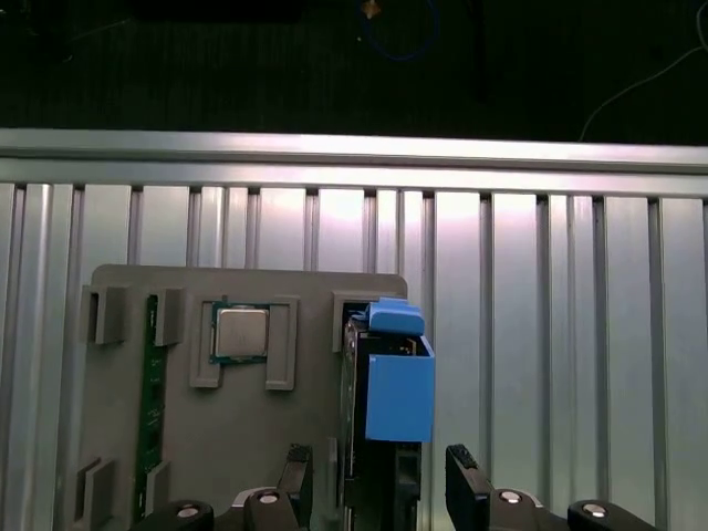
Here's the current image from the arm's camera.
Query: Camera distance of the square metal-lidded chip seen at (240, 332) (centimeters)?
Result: Around 27.4cm.
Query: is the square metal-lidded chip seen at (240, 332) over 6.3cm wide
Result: No.
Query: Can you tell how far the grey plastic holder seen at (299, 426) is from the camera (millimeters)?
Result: Around 281mm.
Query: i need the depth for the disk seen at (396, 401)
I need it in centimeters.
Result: Around 13.5cm.
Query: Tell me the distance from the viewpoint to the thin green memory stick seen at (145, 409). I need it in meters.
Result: Around 0.257m.
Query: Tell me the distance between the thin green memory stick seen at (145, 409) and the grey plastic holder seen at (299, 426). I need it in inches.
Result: Around 3.7in.
